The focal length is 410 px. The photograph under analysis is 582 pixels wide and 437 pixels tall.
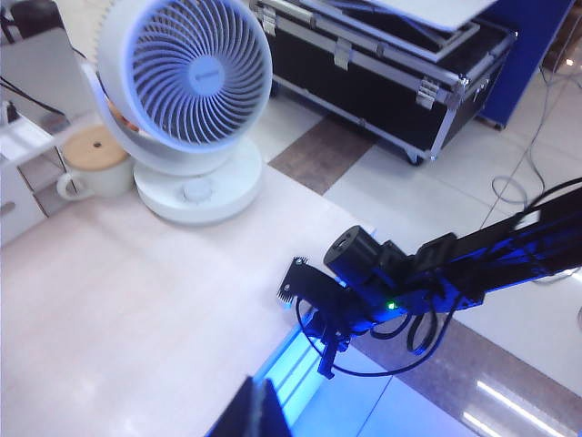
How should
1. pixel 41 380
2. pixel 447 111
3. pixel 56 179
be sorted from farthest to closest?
pixel 447 111 > pixel 56 179 > pixel 41 380

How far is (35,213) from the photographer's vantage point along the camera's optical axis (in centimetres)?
62.1

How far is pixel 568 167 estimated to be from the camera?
2.047 m

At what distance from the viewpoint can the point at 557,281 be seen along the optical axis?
1.581 meters

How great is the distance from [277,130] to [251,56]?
1522 millimetres

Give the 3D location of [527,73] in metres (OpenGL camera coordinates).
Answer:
(1.043, 0.667, -1.890)

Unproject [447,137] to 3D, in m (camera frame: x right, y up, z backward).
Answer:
(0.645, 0.353, -1.792)

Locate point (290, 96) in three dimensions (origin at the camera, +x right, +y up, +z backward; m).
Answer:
(-0.045, 0.663, -2.232)

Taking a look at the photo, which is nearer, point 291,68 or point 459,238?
point 459,238

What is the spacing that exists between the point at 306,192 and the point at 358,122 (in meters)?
1.304

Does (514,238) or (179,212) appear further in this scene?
(179,212)

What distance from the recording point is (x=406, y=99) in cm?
173.3

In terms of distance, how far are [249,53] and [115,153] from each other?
266 millimetres

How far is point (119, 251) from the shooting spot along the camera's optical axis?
24.17 inches

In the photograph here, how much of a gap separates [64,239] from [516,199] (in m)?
1.823

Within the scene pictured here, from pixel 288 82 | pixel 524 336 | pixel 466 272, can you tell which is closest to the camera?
pixel 466 272

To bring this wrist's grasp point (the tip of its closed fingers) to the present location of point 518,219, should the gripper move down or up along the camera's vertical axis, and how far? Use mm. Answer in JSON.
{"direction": "up", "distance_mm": 38}

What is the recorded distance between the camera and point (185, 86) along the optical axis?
0.495m

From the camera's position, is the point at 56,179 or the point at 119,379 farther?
the point at 56,179

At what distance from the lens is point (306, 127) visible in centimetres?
207.6

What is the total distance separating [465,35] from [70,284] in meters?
1.752

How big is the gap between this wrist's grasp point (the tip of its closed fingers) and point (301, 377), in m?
0.814

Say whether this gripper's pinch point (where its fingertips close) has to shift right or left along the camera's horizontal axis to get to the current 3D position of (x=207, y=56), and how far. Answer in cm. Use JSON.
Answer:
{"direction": "left", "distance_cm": 9.9}

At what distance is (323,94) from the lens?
1992 millimetres

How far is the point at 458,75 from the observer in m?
1.560

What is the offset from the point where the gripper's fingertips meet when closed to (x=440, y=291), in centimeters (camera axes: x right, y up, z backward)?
(15.6, -3.7, -33.4)

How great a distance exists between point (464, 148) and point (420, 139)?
400 millimetres
